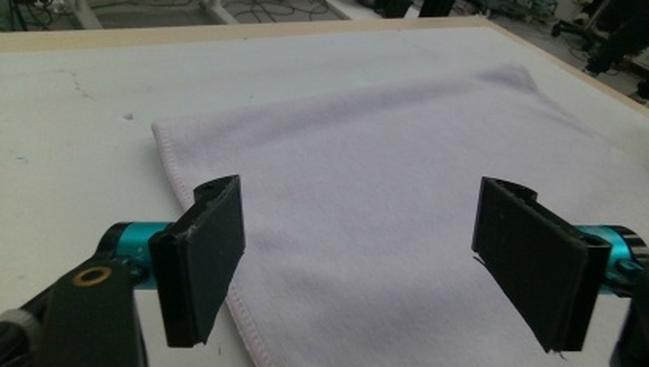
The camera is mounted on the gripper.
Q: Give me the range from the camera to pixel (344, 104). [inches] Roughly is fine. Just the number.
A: 11
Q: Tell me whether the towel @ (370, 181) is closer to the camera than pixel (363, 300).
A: No.
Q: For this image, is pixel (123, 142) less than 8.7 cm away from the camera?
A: No.
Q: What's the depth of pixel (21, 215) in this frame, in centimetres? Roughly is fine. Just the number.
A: 16
